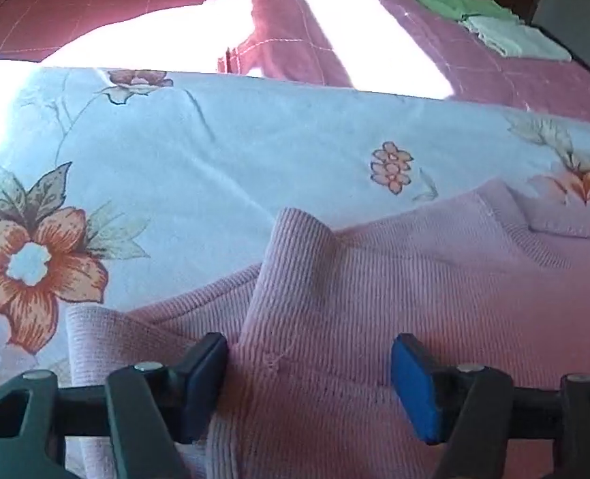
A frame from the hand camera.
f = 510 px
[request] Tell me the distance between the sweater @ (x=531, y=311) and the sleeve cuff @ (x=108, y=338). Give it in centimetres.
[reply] 15.3
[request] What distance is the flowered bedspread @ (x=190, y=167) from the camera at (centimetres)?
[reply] 21.6
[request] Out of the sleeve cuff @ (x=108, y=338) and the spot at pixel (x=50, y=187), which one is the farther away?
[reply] spot at pixel (x=50, y=187)
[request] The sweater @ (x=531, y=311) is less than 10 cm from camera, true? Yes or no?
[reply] no
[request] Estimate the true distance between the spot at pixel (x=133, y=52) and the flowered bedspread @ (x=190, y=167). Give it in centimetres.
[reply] 75.9
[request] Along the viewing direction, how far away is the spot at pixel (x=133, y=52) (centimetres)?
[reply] 85.9
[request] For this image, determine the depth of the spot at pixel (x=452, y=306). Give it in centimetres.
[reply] 17.7
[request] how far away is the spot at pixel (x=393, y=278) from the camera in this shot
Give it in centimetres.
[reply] 18.2
